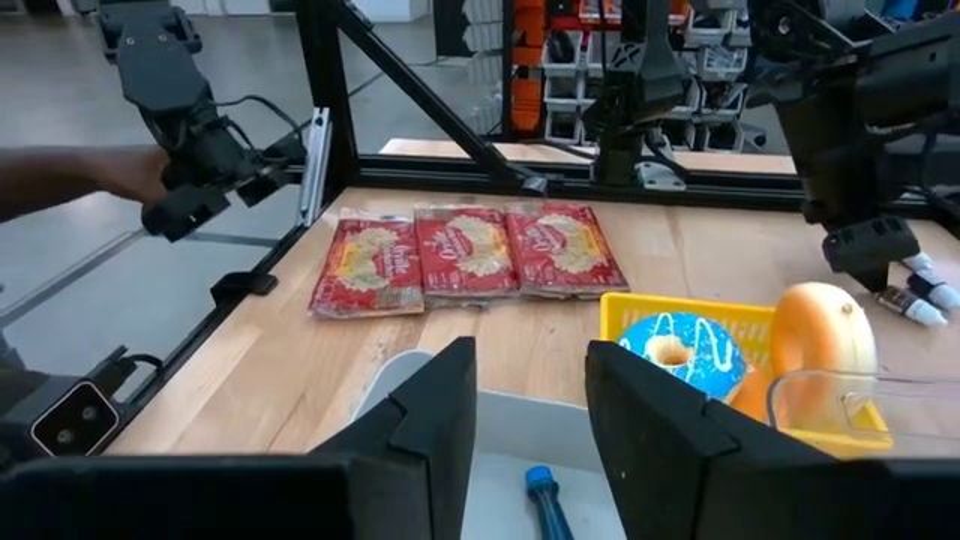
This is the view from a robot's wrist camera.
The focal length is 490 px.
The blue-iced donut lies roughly 24 cm from the fingertips.
